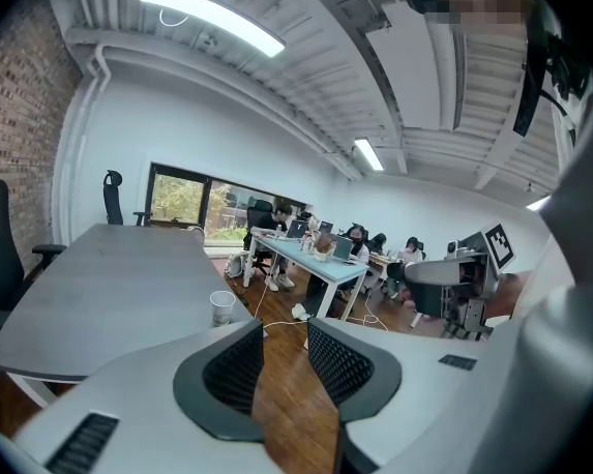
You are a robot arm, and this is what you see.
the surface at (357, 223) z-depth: 402 centimeters.
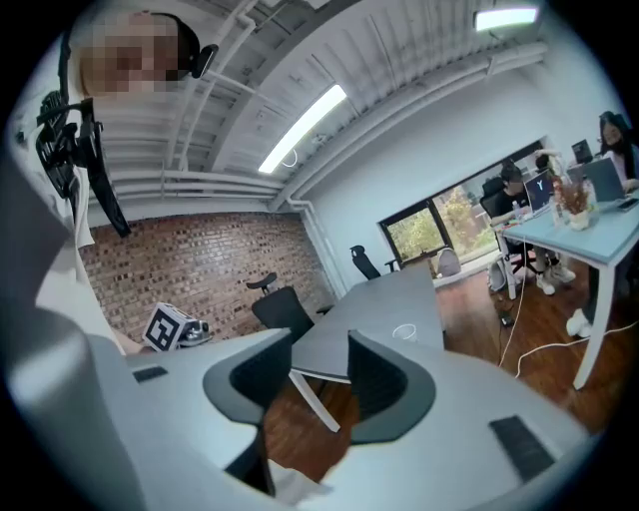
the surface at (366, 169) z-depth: 225 centimeters.
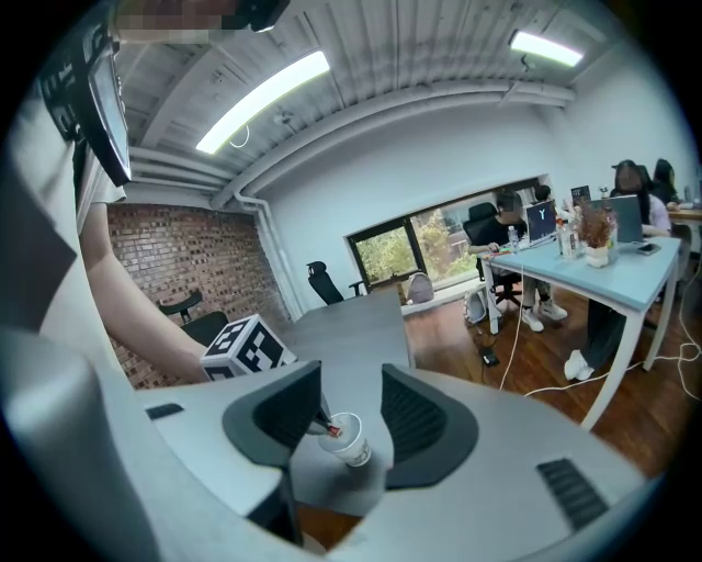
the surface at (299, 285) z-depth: 250 centimeters.
